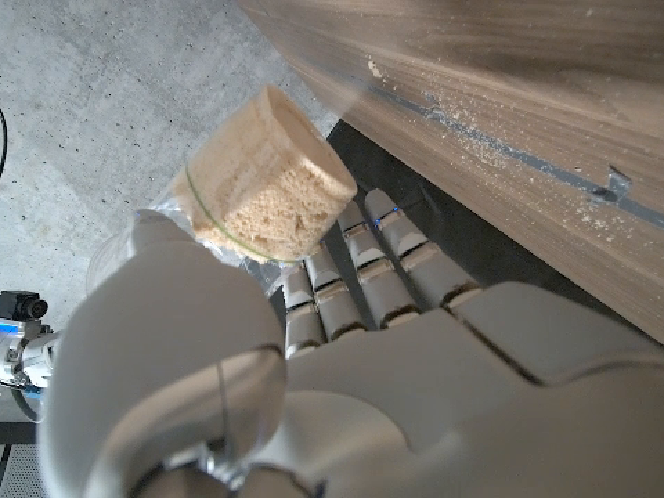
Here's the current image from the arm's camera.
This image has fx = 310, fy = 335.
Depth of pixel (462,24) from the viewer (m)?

0.200 metres

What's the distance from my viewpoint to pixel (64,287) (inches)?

34.0 inches

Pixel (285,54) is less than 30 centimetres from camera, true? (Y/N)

N

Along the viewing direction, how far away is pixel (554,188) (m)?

0.281 metres

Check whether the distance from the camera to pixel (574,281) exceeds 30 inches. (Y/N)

N

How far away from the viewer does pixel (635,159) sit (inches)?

7.3 inches

